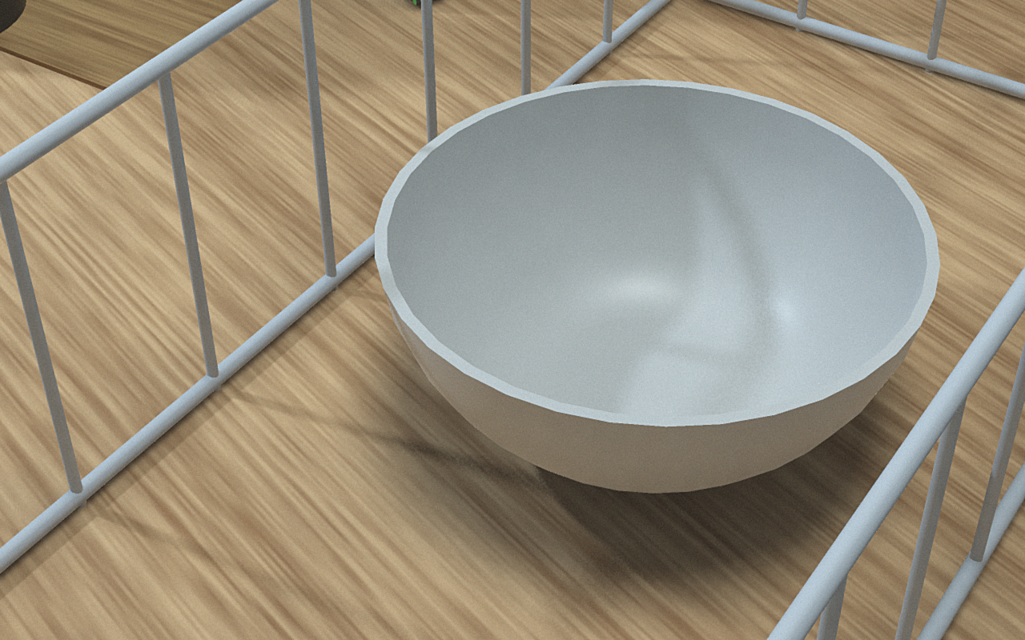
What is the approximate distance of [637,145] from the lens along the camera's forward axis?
1.519ft

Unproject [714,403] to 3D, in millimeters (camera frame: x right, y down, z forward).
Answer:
(52, 22, 433)

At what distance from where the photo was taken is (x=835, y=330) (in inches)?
17.06

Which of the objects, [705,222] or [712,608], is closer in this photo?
[712,608]

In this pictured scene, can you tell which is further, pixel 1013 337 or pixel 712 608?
pixel 1013 337

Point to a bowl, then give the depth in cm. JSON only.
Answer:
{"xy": [655, 278], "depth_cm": 46.5}

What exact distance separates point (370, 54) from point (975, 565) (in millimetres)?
281

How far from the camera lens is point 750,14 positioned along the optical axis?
1.932ft

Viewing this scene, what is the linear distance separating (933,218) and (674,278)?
3.51 inches

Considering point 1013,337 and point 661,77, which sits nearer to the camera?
point 1013,337

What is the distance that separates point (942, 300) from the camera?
1.542ft

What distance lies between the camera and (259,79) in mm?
559

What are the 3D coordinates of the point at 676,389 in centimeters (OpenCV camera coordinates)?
(4.3, 1.8, 43.7)

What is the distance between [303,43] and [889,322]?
162 mm

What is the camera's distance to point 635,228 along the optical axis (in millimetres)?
467

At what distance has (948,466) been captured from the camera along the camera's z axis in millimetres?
310

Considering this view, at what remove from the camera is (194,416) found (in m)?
0.436

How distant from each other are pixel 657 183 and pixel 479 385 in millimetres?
121
